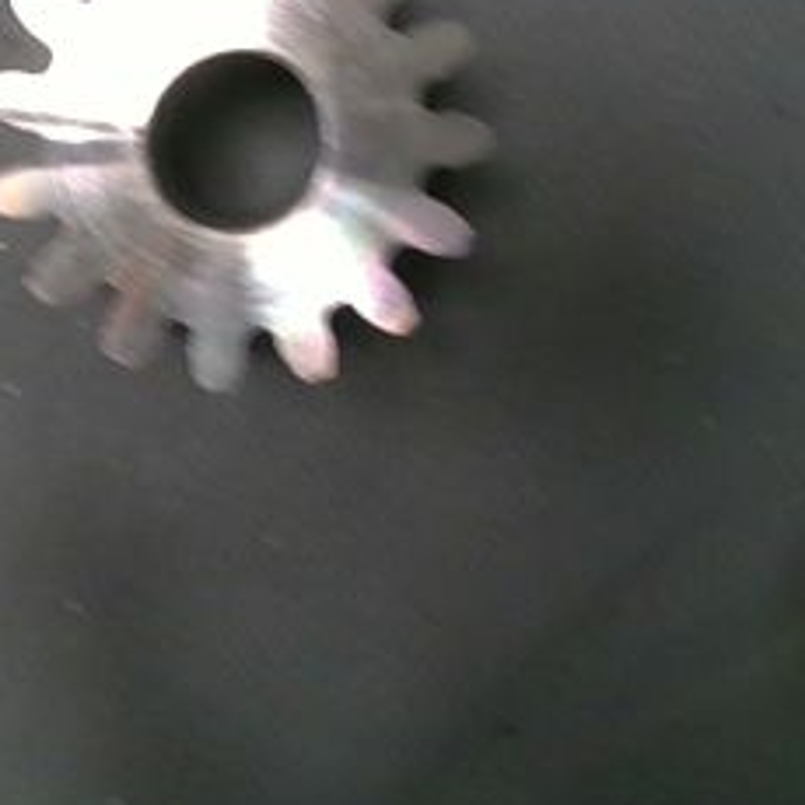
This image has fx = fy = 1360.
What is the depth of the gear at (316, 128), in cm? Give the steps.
True span ≈ 3.5 cm
Endpoints: (43, 148), (466, 118)
Apparent span = sqrt((466 - 43)^2 + (148 - 118)^2) = 424 px
Depth = focal length * true span / apparent span = 1360 * 3.5 / 424 = 11.2 cm
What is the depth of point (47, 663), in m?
0.141
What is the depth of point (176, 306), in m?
0.112
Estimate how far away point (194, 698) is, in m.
0.142
